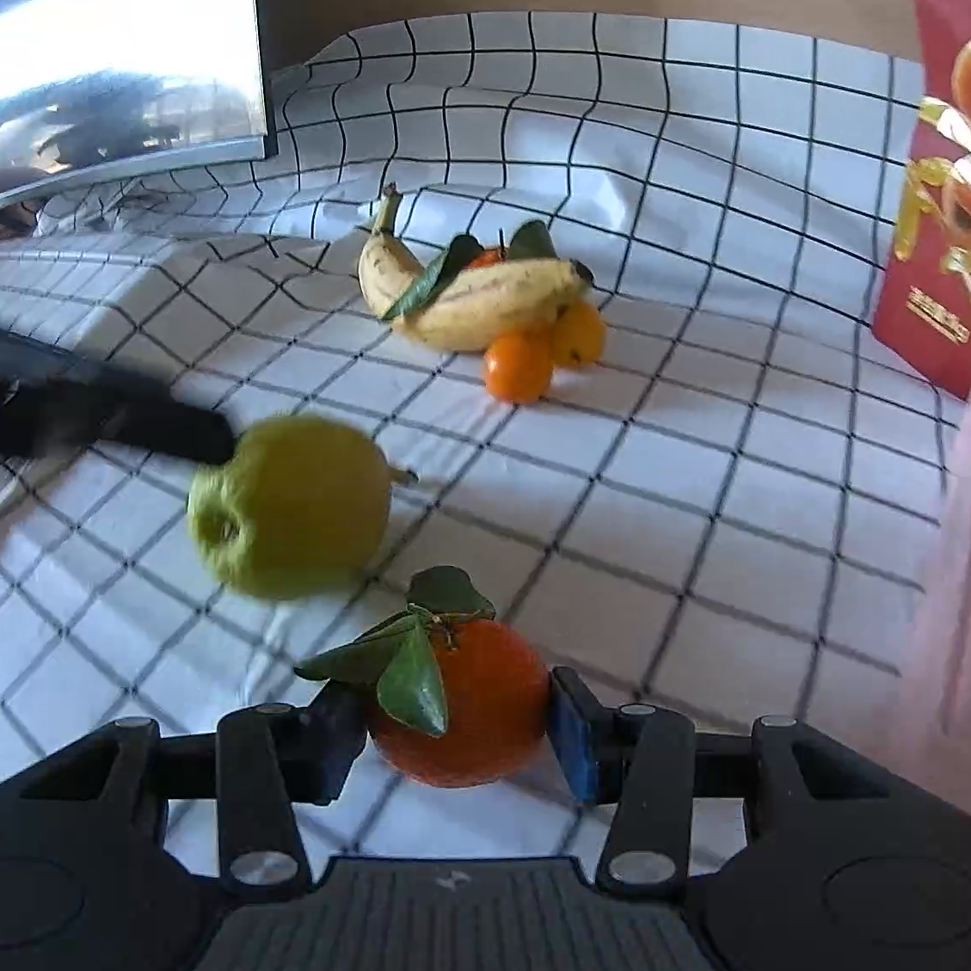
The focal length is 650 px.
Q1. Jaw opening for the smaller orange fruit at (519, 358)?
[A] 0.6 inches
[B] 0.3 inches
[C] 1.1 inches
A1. C

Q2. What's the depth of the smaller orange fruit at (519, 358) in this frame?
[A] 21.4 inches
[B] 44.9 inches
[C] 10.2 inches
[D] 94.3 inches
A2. C

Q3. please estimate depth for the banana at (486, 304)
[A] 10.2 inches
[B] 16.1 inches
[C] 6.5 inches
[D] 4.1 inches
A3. A

